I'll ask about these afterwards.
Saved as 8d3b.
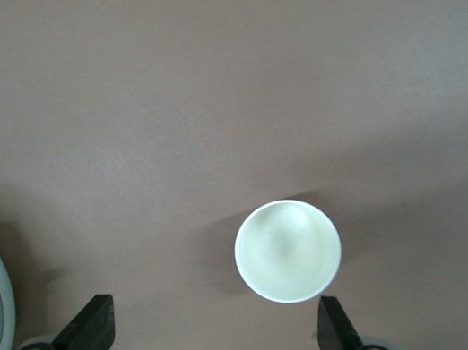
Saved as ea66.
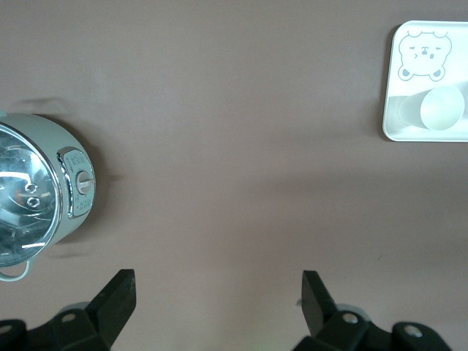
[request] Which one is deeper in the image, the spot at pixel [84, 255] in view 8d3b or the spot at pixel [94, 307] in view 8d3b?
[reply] the spot at pixel [84, 255] in view 8d3b
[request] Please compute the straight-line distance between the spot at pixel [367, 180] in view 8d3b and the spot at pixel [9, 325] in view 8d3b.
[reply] 363mm
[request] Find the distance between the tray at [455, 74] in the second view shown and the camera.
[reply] 550mm
